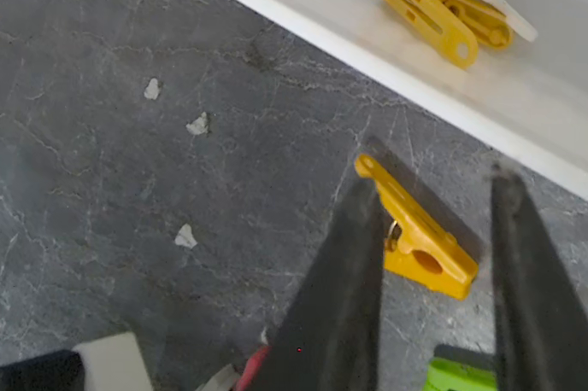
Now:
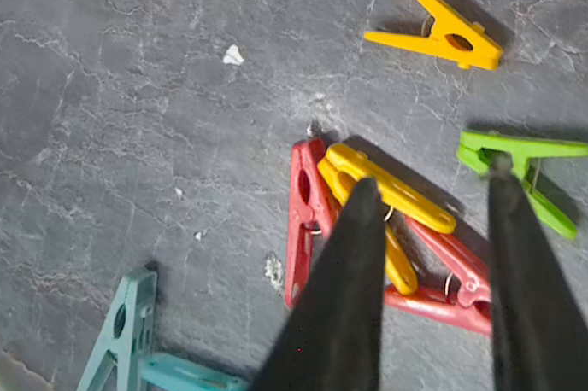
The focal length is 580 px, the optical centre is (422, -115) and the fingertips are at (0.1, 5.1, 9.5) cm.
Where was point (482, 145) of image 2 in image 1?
[450, 386]
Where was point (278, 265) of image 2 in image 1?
out of view
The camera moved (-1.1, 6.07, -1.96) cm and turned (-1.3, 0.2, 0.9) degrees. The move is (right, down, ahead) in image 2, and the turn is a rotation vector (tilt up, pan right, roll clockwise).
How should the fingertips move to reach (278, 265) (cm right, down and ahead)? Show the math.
Same point in image 1: out of view, so can't triangulate
Estimated depth ≈ 23.8 cm
Right of the camera ≈ -6.0 cm
Down from the camera ≈ 14.6 cm
From the fingertips = (right, down, depth) - fingertips = (-6.0, 14.6, 23.8) - (0.1, 5.1, 9.5) = (-6.1, 9.5, 14.3) cm
Between the fingers? no
